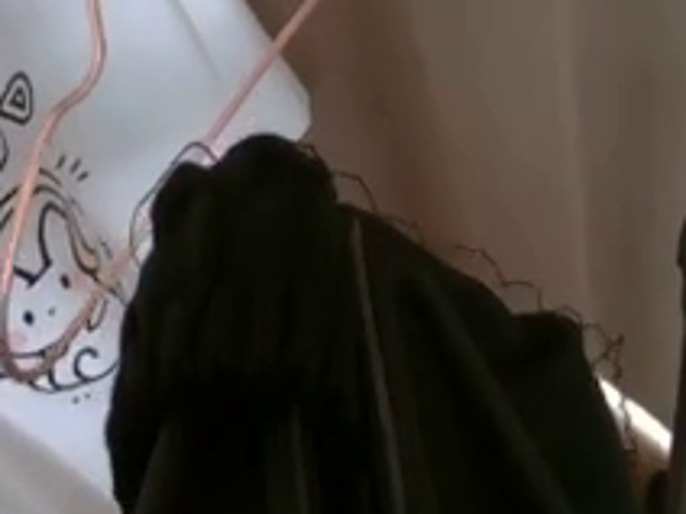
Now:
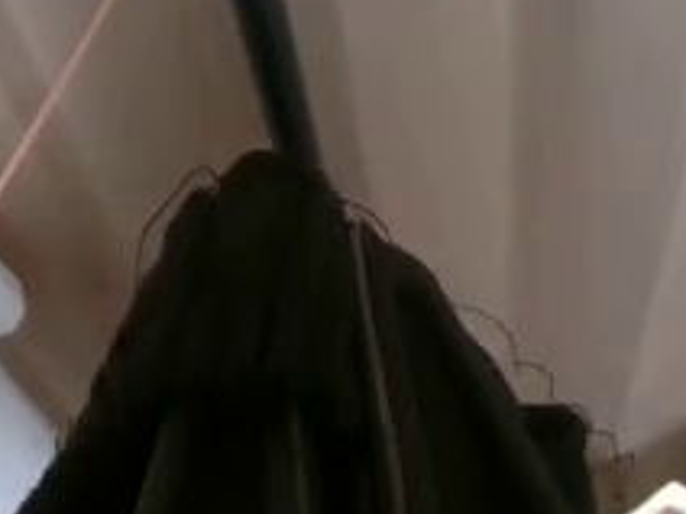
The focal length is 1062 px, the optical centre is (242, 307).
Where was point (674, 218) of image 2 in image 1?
out of view
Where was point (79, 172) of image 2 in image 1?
out of view
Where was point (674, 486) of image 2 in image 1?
out of view
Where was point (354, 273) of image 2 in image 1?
on the gripper
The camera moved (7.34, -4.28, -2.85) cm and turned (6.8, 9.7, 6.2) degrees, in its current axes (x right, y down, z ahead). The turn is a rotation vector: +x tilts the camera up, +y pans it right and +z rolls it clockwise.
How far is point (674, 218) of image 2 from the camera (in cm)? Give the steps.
Same point in image 1: out of view, so can't triangulate
Depth by eye ~ 83.8 cm
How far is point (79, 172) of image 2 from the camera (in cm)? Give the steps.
Same point in image 1: out of view, so can't triangulate
Depth by eye ~ 78.9 cm
